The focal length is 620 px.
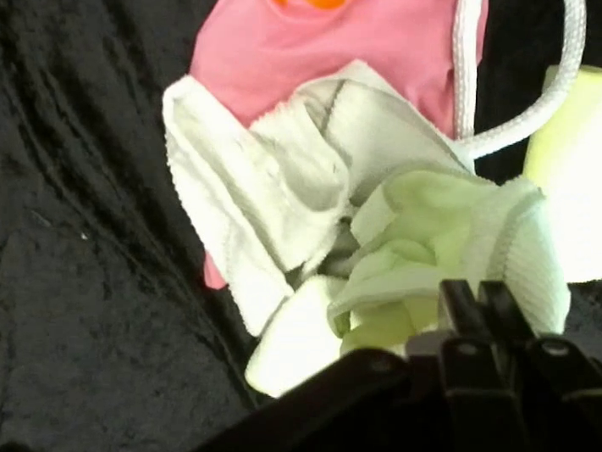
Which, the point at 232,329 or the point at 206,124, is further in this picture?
the point at 232,329

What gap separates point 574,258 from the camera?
45.5cm

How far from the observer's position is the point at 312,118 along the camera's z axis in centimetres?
36.2

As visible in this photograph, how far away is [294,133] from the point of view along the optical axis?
1.199 ft

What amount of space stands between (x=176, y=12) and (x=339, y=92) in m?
0.121

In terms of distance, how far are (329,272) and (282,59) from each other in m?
0.133

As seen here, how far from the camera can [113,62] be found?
40.0 cm

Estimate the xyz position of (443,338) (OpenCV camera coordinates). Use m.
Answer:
(0.033, 0.026, 0.139)

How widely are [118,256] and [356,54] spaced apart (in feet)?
0.708

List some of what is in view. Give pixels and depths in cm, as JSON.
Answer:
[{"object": "pink cloth", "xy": [344, 38], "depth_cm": 34.7}, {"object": "crumpled white cloth", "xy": [258, 175], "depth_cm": 37.4}]

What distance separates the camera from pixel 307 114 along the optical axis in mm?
358

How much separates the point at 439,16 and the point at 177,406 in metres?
0.342

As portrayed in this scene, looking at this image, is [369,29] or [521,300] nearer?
[521,300]

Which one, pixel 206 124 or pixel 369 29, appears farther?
pixel 206 124

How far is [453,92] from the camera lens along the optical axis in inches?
14.43

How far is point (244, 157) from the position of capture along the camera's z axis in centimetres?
37.6

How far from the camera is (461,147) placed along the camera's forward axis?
1.202ft

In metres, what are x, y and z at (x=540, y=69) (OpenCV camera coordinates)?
(0.168, -0.110, 0.424)
